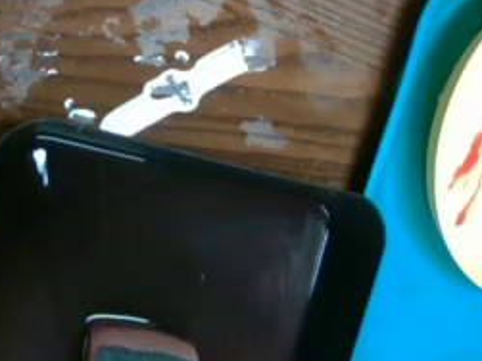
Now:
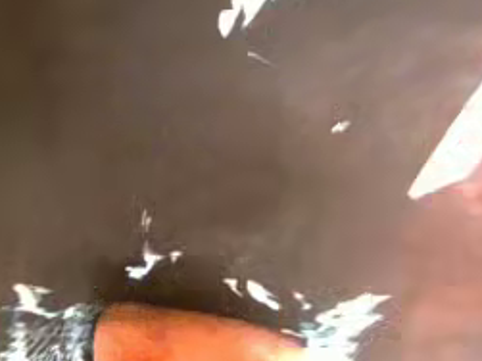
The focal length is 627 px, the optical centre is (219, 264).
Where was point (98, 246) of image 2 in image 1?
[105, 298]
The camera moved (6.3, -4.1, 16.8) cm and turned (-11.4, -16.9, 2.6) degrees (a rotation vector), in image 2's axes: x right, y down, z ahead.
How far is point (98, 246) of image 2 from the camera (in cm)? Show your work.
Match in image 1: (105, 298)
Lens distortion: small
Without the rotation = (105, 298) rotated by (11.4, 16.9, -2.6) degrees = (291, 173)
Parallax in x = 291 − 98 = 193 px
Pixels from centre = 291 − 219 = 72 px
Depth = (focal length × move right − pixels from centre × move ahead) ÷ parallax = (627 × 6.3 − 72 × 16.8) ÷ 193 = (3950.1 − 1209.6) ÷ 193 = 2740.5 ÷ 193 = 14.2 cm
